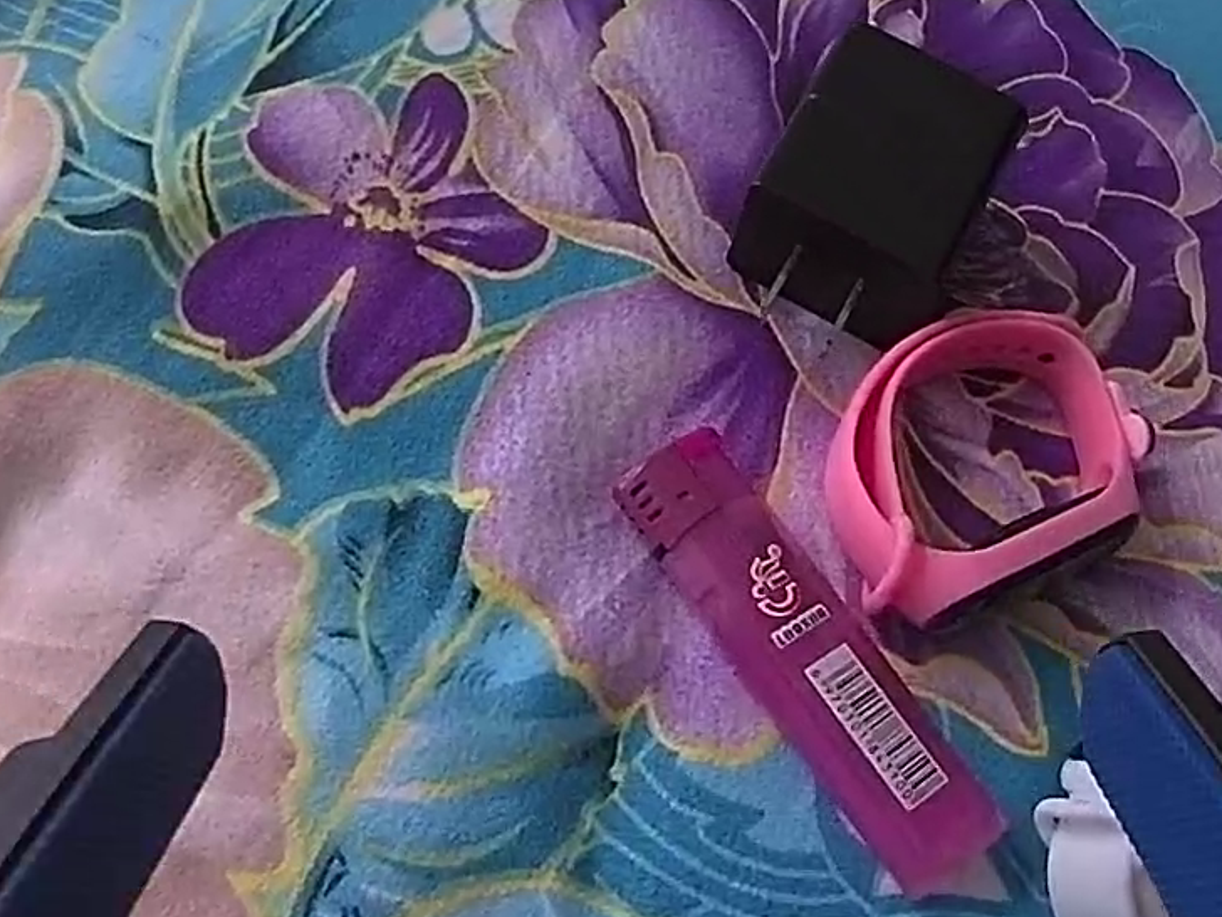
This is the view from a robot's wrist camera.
How far away does the pink watch located at (989, 474) sit from the point where this was shot?
[A] 8 centimeters
[B] 18 centimeters
[C] 38 centimeters
[B]
I'm about to grab the black charger located at (880, 180). How wide is it?
[A] 2 centimeters
[B] 4 centimeters
[B]
Which is further into the scene, the pink lighter located at (804, 684) or the black charger located at (880, 180)?
[A] the pink lighter
[B] the black charger
[B]
